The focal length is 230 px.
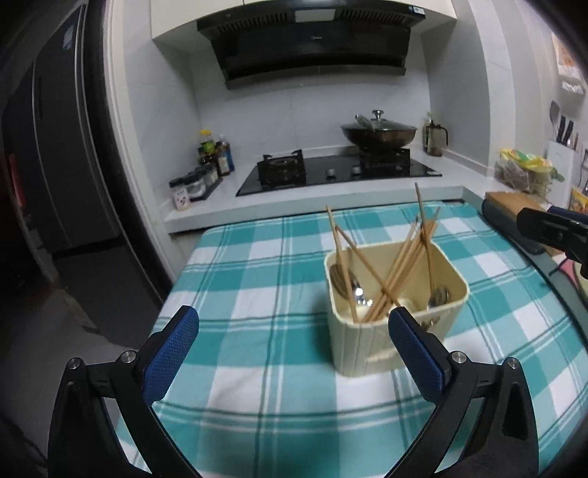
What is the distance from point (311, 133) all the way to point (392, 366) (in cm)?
109.4

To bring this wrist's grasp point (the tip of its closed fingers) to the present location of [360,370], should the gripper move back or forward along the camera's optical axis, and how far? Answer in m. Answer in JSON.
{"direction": "forward", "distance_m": 0.113}

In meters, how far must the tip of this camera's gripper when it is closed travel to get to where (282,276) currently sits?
0.329

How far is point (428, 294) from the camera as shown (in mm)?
293

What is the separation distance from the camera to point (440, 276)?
25.2 cm

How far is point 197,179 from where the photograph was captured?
0.753 m

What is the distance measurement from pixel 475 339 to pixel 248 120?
3.986 ft

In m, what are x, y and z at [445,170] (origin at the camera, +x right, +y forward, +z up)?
(0.623, 0.730, 0.294)

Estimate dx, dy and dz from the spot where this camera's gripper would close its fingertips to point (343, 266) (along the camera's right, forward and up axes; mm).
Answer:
(67, 155, 6)

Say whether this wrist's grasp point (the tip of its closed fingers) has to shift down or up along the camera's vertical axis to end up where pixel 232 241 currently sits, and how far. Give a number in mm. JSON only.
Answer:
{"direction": "up", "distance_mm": 42}

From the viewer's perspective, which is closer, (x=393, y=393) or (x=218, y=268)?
(x=393, y=393)

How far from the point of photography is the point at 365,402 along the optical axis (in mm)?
222

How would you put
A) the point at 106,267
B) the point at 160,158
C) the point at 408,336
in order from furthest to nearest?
the point at 106,267, the point at 160,158, the point at 408,336

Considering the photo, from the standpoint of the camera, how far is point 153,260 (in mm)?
686

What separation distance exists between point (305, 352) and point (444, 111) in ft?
4.028

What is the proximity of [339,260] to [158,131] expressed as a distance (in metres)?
0.780

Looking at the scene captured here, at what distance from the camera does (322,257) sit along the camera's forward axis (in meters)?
0.488

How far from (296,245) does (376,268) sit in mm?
261

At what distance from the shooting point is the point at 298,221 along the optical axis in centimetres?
62.9

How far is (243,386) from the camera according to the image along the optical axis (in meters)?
0.264

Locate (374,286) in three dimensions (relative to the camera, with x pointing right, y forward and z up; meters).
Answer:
(0.123, 0.318, -0.064)

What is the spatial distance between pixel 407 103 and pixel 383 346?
4.055ft

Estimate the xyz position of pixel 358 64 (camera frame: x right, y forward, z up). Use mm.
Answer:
(309, 778, 828)

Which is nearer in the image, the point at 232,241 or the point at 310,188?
the point at 232,241

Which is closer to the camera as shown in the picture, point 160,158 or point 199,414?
point 199,414

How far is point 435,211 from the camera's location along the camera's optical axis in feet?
1.862

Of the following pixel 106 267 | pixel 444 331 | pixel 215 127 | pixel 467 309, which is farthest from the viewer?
pixel 215 127
